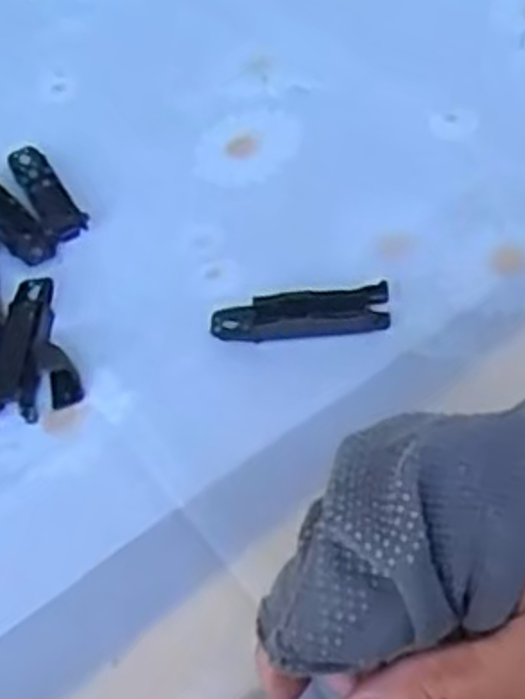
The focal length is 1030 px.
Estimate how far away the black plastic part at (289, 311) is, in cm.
37.5
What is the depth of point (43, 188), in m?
0.43
